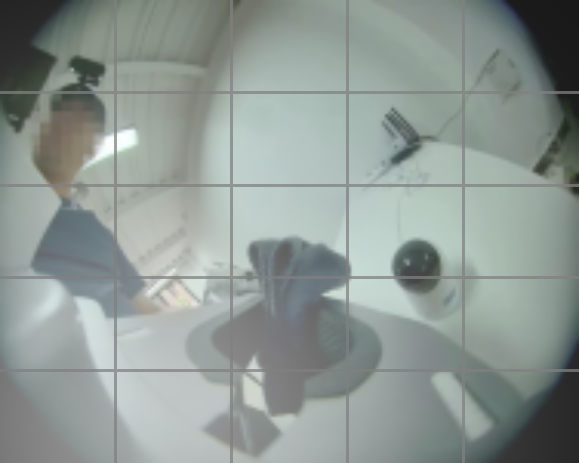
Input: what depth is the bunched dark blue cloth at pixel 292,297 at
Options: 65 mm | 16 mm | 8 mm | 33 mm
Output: 65 mm
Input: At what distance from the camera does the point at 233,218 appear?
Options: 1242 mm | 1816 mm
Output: 1816 mm
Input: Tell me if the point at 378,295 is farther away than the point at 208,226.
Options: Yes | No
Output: No
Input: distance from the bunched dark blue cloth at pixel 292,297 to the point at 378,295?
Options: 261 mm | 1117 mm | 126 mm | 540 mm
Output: 261 mm
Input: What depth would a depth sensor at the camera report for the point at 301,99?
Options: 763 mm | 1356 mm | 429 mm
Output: 763 mm
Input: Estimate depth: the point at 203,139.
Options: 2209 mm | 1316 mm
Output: 1316 mm
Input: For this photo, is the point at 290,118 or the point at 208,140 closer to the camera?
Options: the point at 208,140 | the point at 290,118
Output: the point at 290,118
